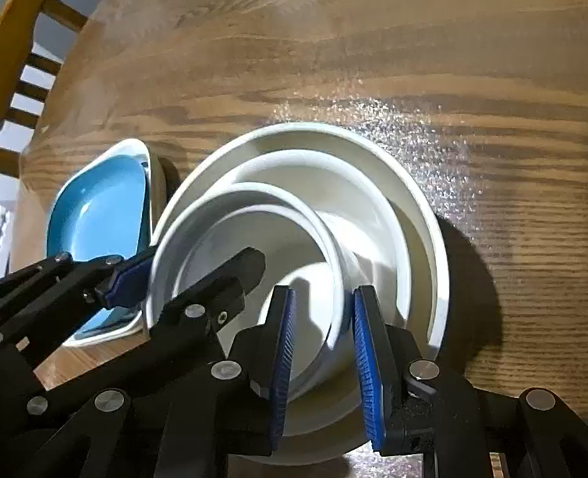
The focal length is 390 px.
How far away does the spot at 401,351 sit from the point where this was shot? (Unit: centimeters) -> Depth: 9.4 centimeters.
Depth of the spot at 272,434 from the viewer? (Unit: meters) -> It's 0.074 meters away.
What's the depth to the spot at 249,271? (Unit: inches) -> The spot at 249,271 sits about 6.1 inches away.
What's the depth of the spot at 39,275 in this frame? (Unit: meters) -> Depth: 0.137 meters.
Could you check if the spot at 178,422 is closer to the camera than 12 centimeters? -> Yep
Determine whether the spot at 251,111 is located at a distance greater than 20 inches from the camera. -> Nope
